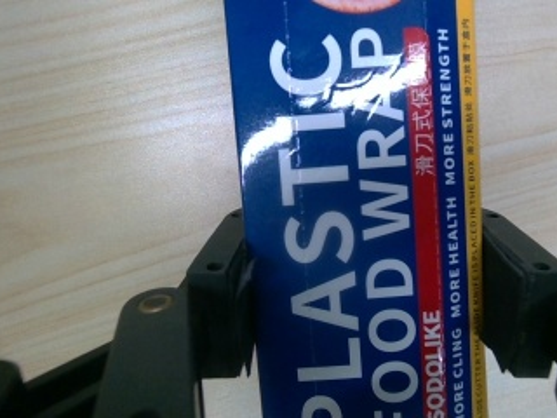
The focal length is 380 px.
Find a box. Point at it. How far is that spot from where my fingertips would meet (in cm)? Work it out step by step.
Where the fingertips would meet: at (357, 234), depth ≈ 11.4 cm
Box: at (352, 68), depth ≈ 7.7 cm
Forward = object depth − fingertip depth = 7.7 − 11.4 = -3.7 cm
Right of the fingertips ≈ -0.4 cm
Down from the fingertips ≈ -3.6 cm
Straight-line distance = √(forward² + right² + down²) = √((-3.7)² + (-0.4)² + (-3.6)²) = 5.2 cm
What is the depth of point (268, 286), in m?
0.082
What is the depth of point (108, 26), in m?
0.122
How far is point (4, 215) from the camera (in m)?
0.124
